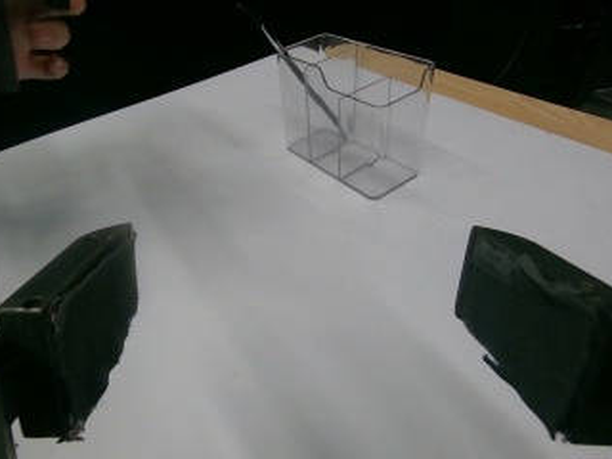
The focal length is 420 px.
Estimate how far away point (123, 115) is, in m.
0.55
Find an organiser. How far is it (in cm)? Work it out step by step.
Location: (356, 85)
Edges: (282, 99), (423, 134)
Apparent size = √((423 − 282)² + (134 − 99)²) = 145 px
Actual size ≈ 13.2 cm
Distance from the camera = focal length × actual size / apparent size = 420 × 13.2 / 145 = 38.2 cm
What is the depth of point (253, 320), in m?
0.28
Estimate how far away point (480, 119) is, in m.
0.43
